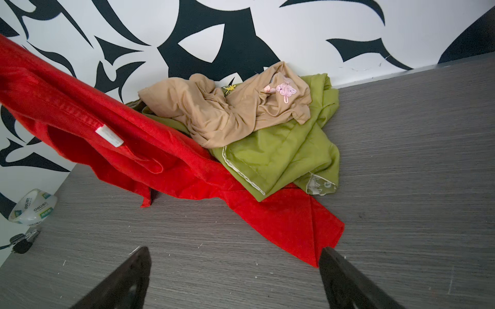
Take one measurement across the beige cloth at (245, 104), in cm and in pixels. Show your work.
Physical size: about 25.4 cm
Opposite edges: (163, 117), (310, 94)
Apparent size = sqrt((310 - 163)^2 + (117 - 94)^2) = 149 px
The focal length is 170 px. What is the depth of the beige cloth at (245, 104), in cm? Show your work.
Depth = focal length * physical size / apparent size = 170 * 25.4 / 149 = 29.0 cm
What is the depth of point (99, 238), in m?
0.367
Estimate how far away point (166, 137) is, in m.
0.213
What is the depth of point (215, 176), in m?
0.272
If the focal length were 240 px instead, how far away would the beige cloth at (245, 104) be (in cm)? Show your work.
Depth = focal length * physical size / apparent size = 240 * 25.4 / 149 = 40.9 cm
